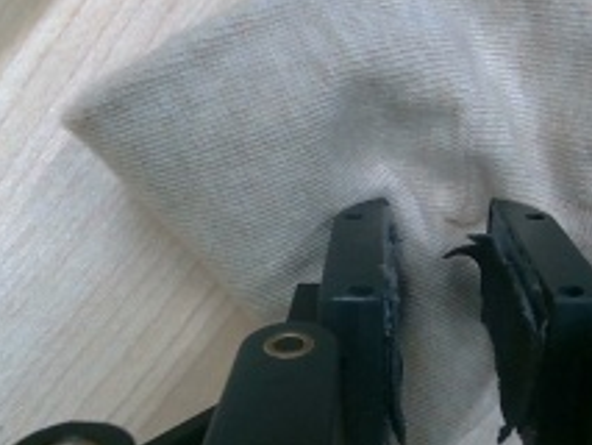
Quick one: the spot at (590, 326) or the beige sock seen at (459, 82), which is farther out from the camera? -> beige sock seen at (459, 82)
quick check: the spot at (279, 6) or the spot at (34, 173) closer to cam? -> spot at (279, 6)
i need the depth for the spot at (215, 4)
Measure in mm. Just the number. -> 134
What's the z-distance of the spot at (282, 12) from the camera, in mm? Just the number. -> 100
